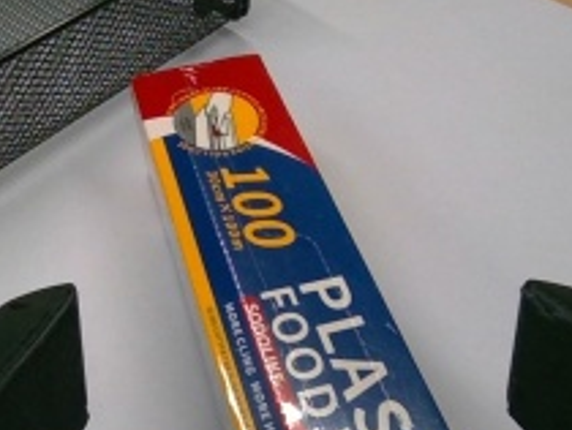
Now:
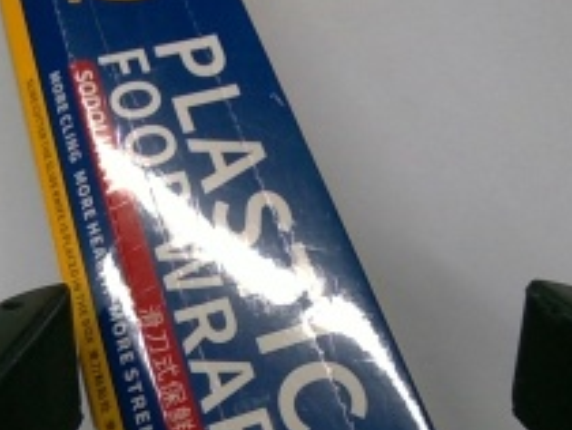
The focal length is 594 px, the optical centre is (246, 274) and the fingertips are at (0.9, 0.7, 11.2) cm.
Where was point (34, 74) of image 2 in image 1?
[212, 304]
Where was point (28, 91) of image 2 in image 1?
[208, 316]
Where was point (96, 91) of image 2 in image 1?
[262, 320]
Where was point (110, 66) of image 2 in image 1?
[269, 300]
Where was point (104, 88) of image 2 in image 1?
[267, 318]
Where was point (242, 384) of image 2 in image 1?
out of view
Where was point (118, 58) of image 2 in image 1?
[274, 294]
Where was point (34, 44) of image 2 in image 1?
[210, 281]
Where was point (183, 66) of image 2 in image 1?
[321, 301]
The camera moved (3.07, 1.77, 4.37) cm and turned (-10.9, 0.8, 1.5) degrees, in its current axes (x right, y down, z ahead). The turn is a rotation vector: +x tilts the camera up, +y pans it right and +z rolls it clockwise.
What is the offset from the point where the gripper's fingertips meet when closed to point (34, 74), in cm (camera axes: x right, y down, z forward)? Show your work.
In image 1: (212, 304)
Lens distortion: small
Without the rotation = (212, 304) rotated by (10.9, -0.8, -1.5) degrees = (203, 191)
Shift in x = 203 - 34 = 169 px
Pixels from centre = 203 - 246 = -43 px
Depth = (focal length × move right - pixels from centre × move ahead) / shift = (594 × 3.07 - (-43) × 4.37) / 169 = (1823.58 - (-187.91)) / 169 = 2011.49 / 169 = 11.9 cm
Right of the camera = (x - centre x) × depth / focal length = (34 - 246) × 11.9 / 594 = -4.2 cm
Down from the camera = (y - centre y) × depth / focal length = (74 - 274) × 11.9 / 594 = -4.0 cm
From the fingertips = (right, down, depth) - fingertips = (-4.2, -4.0, 11.9) - (0.9, 0.7, 11.2) = (-5.1, -4.7, 0.7) cm
Between the fingers? no
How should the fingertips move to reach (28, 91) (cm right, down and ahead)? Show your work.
In image 1: (208, 316)
Lens distortion: small
Without the rotation = (208, 316) rotated by (10.9, -0.8, -1.5) degrees = (199, 204)
Shift in x = 199 - 28 = 171 px
Pixels from centre = 199 - 246 = -47 px
Depth = (focal length × move right - pixels from centre × move ahead) / shift = (594 × 3.07 - (-47) × 4.37) / 171 = (1823.58 - (-205.39)) / 171 = 2028.97 / 171 = 11.9 cm
Right of the camera = (x - centre x) × depth / focal length = (28 - 246) × 11.9 / 594 = -4.4 cm
Down from the camera = (y - centre y) × depth / focal length = (91 - 274) × 11.9 / 594 = -3.7 cm
From the fingertips = (right, down, depth) - fingertips = (-4.4, -3.7, 11.9) - (0.9, 0.7, 11.2) = (-5.3, -4.4, 0.7) cm
Between the fingers? no
